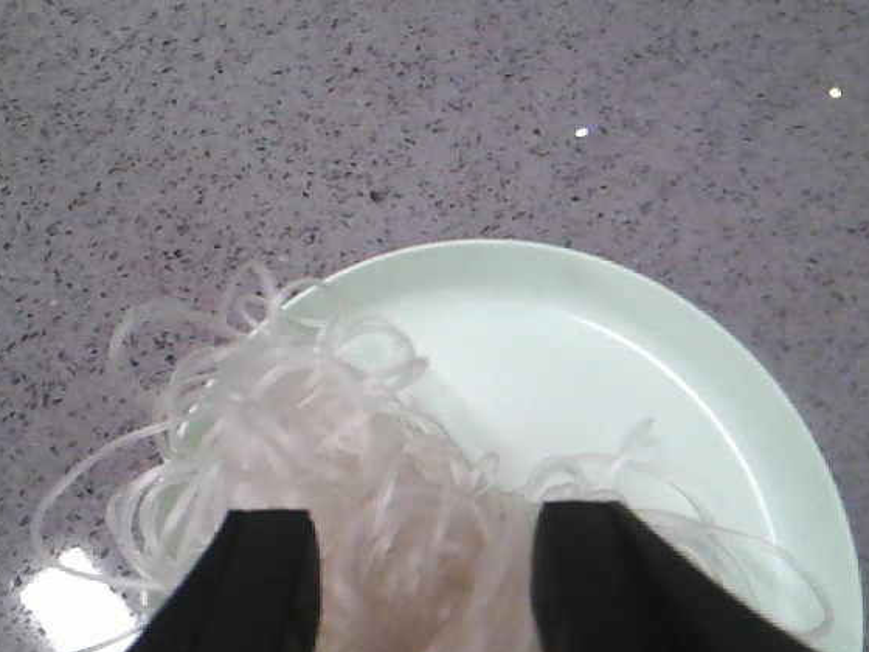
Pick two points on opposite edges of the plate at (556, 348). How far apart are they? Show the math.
Physical span: about 15.2 cm
Edges: (354, 266), (847, 525)
Span in the image = sqrt((847 - 354)^2 + (525 - 266)^2) = 557 px
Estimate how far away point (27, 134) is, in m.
0.27
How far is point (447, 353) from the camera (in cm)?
23.8
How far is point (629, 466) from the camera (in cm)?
22.5
